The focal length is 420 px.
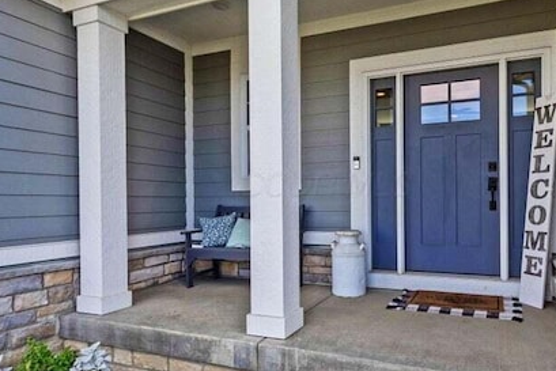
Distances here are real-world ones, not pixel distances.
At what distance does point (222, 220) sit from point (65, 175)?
130cm

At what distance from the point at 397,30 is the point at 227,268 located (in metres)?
2.66

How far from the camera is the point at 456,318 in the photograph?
2517 millimetres

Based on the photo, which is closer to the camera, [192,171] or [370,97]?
[370,97]

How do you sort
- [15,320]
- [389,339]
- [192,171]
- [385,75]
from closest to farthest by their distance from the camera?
[389,339] < [15,320] < [385,75] < [192,171]

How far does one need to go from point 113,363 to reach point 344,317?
1.52m

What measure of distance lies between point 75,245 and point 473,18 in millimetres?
3425

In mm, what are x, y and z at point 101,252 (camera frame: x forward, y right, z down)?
(3059, -1206, 464)

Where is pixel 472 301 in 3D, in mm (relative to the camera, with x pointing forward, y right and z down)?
(2874, 1417, 841)

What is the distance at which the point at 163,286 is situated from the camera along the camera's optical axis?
380 centimetres

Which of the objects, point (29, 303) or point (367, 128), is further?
point (367, 128)

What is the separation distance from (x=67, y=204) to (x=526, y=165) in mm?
3409

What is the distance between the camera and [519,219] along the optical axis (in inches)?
118

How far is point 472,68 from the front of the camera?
3155mm

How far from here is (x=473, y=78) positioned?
10.3 feet

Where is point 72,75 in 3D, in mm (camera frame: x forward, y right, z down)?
(3212, -1464, -798)

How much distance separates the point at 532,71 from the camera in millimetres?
2954

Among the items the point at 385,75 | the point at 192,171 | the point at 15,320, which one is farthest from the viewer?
the point at 192,171

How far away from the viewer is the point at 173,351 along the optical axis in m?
2.55

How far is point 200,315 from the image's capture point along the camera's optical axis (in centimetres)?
284

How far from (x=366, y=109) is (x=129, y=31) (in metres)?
2.09

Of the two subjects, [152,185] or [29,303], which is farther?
[152,185]

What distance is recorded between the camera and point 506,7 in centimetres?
293
